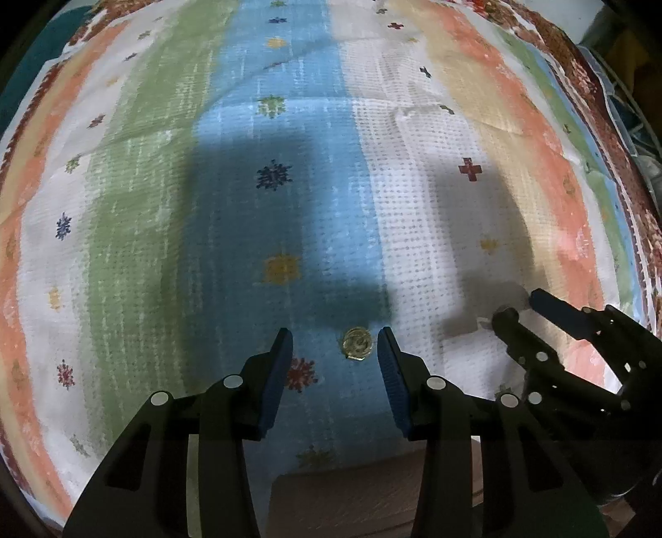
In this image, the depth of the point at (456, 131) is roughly 16.8 cm.
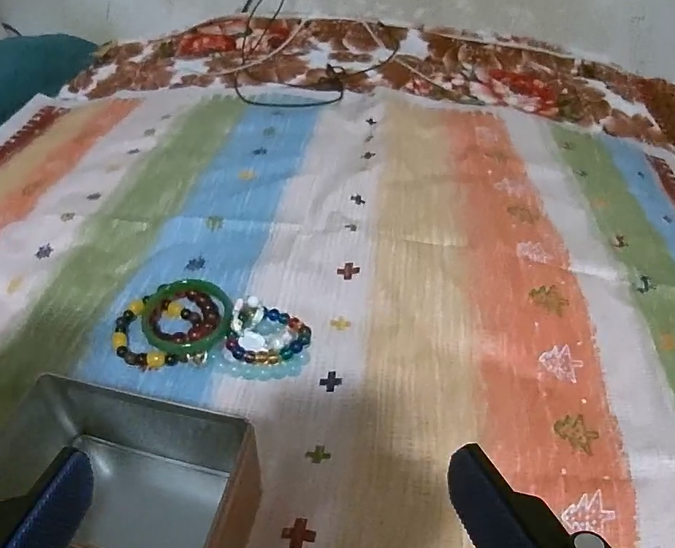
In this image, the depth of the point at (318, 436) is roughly 27.8 cm.
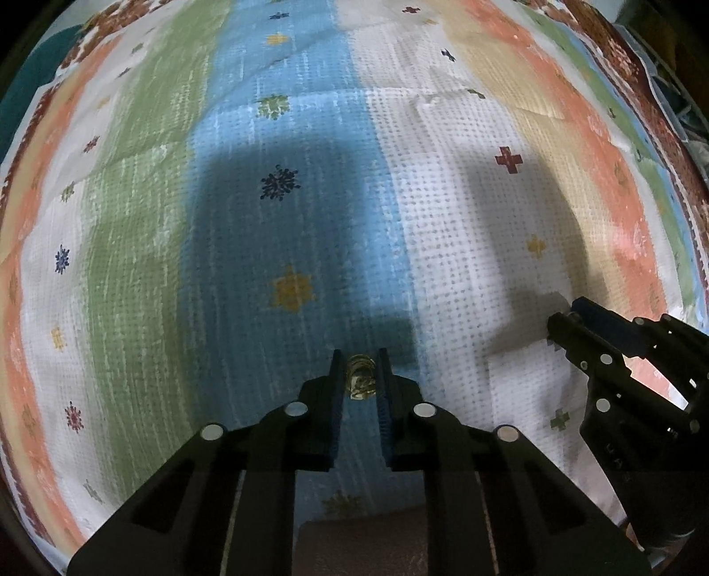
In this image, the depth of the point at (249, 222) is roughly 12.9 cm.
